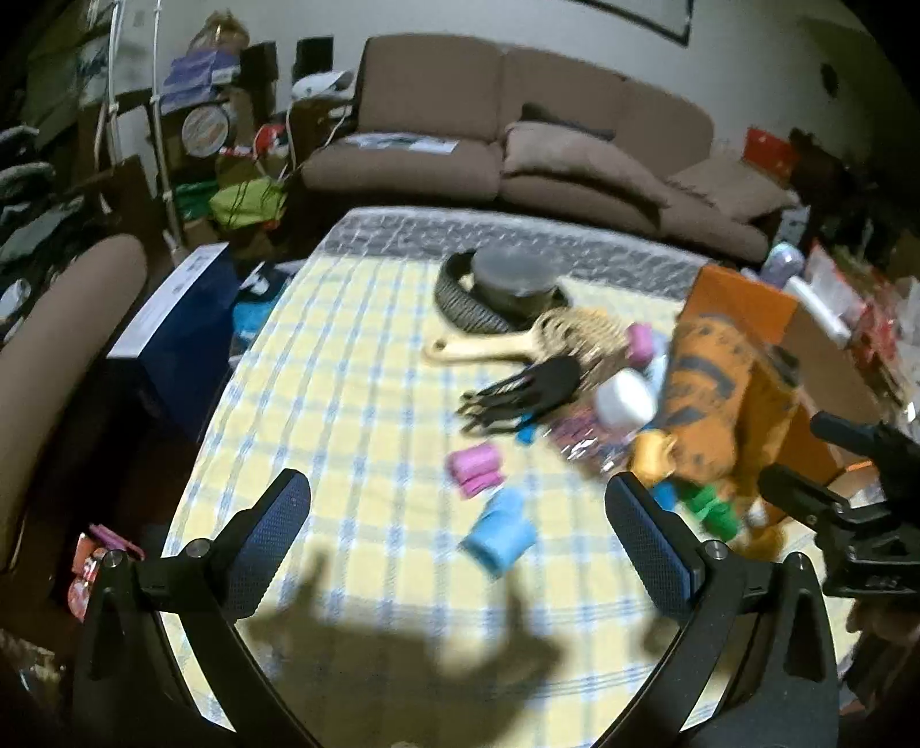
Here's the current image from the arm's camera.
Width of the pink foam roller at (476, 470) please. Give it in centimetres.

The span of the pink foam roller at (476, 470) from edge to edge is 3.5 cm.

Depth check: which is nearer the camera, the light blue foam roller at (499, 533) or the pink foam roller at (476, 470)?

In the depth comparison of the light blue foam roller at (499, 533) and the pink foam roller at (476, 470), the closer one is the light blue foam roller.

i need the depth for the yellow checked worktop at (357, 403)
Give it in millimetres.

In this image, the depth of the yellow checked worktop at (357, 403) is roughly 260 mm.

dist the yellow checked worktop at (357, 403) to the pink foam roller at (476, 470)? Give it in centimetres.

The vector from the yellow checked worktop at (357, 403) to the pink foam roller at (476, 470) has a length of 10.4 cm.

